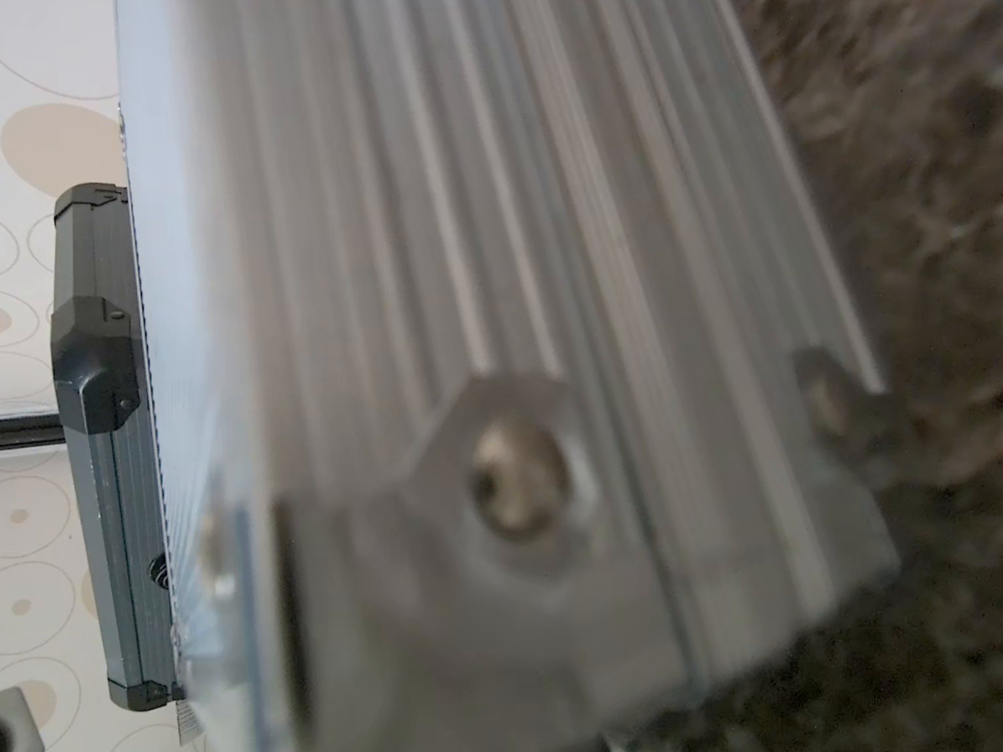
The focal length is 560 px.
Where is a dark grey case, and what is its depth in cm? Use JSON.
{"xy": [99, 362], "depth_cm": 28.1}
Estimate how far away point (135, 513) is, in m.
0.336
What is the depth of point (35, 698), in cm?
66.7
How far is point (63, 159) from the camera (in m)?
0.499
